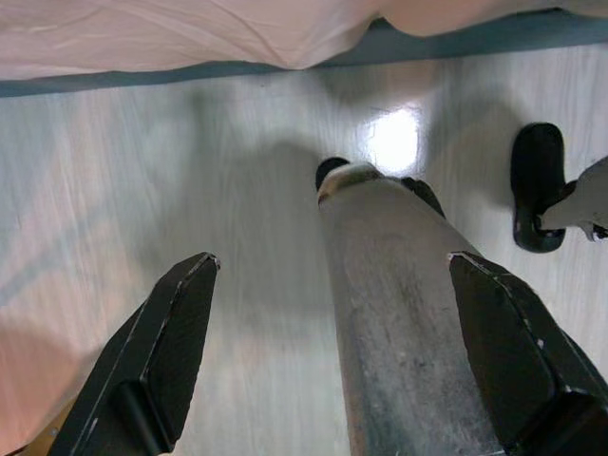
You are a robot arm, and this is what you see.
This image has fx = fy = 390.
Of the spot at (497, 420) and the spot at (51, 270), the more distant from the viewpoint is the spot at (51, 270).
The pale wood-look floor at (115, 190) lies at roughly 0.65m from the camera.
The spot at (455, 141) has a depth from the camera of 0.58m.
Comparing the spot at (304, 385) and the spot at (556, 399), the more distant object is the spot at (304, 385).
